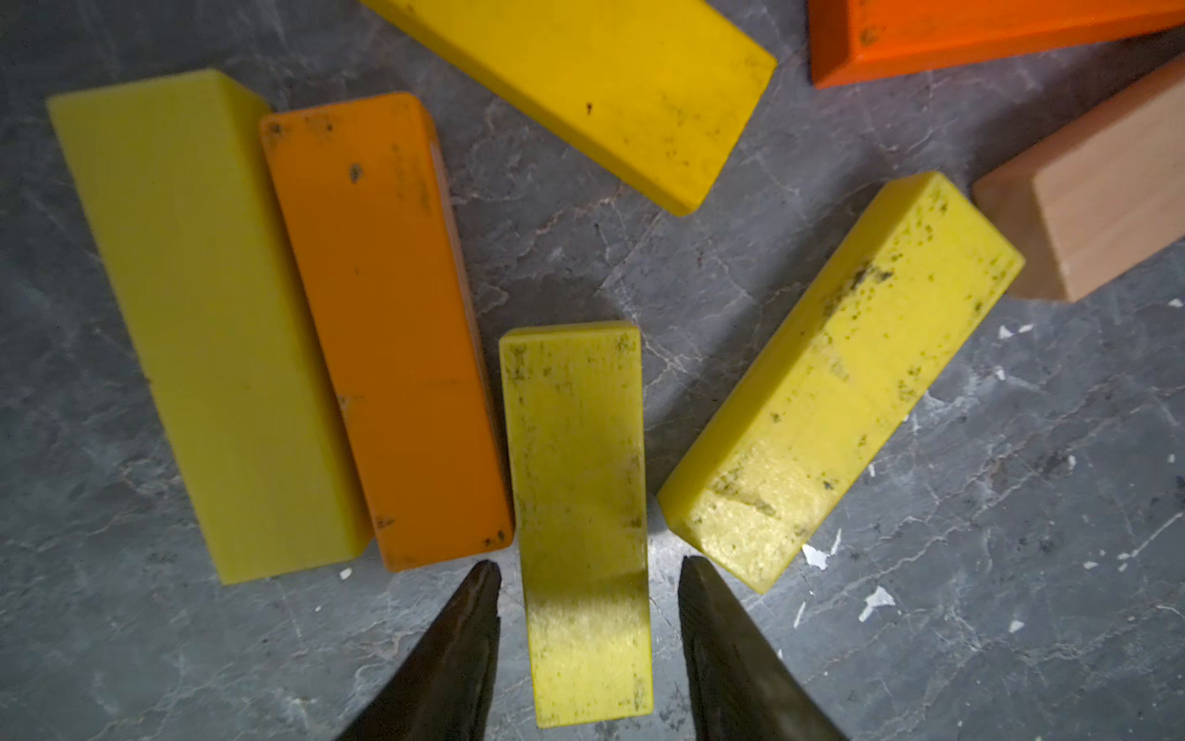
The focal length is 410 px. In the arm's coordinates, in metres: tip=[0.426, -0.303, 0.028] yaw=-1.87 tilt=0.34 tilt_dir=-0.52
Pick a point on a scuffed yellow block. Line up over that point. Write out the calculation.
Scuffed yellow block: pixel (577, 488)
Going straight down, the gripper lands at: (591, 588)
Error right in the image ≈ -0.002 m
Error up in the image ≈ 0.023 m
Image right, in the arm's axes = (cos(yaw), sin(yaw)) = (cos(-1.87), sin(-1.87)) = (-0.295, -0.956)
Image up, in the arm's axes = (-sin(yaw), cos(yaw)) = (0.956, -0.295)
Move = error right × image right + error up × image up = -0.002 × (-0.295, -0.956) + 0.023 × (0.956, -0.295) = (0.023, -0.005) m
Target = tip + move = (0.426, -0.303) + (0.023, -0.005) = (0.449, -0.308) m
Distance to move = √(0.023² + (-0.005)²) = 0.024 m
Lined up before the move (within 0.02 m)? 0.024 ≥ 0.02, so no
